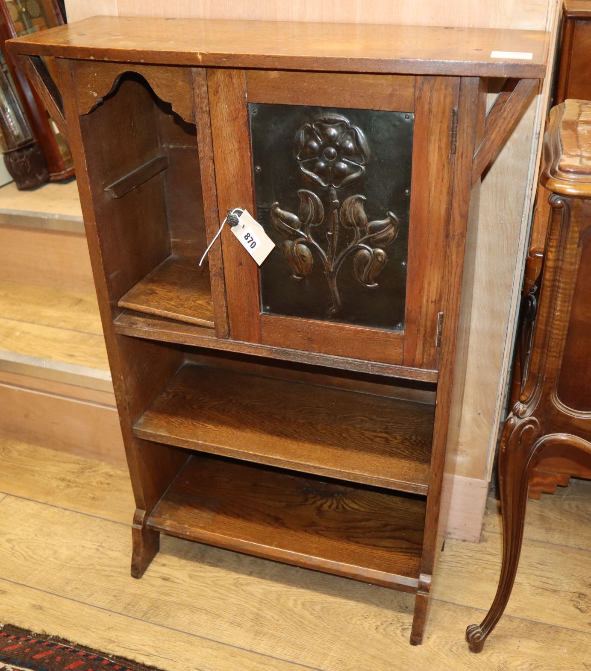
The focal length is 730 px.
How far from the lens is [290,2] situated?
1.31m

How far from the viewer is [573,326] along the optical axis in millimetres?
1050

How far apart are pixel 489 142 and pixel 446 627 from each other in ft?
3.35

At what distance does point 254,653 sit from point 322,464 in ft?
1.39

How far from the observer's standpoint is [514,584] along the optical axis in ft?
5.34

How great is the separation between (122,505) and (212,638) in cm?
48

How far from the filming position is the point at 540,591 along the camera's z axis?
5.23 ft

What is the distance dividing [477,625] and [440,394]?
1.80ft

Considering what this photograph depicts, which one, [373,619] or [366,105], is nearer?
[366,105]

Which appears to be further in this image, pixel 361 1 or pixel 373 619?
pixel 373 619

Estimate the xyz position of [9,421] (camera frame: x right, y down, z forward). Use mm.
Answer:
(-818, 246, 2082)

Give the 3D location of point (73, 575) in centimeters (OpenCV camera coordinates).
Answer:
(-51, 55, 168)

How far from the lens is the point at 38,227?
2.03 meters

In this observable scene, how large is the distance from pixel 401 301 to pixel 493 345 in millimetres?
426

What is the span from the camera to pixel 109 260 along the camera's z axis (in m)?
1.38

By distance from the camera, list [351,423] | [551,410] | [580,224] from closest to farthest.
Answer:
[580,224] → [551,410] → [351,423]

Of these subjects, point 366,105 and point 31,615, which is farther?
point 31,615

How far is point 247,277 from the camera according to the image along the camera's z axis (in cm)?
126

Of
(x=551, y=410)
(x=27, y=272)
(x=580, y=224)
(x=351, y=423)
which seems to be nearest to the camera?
(x=580, y=224)

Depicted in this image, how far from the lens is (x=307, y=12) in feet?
4.29

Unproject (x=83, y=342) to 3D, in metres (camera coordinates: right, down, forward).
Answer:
(-0.58, 0.02, 2.00)

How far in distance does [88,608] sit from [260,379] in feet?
2.06

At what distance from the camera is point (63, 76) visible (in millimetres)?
1187
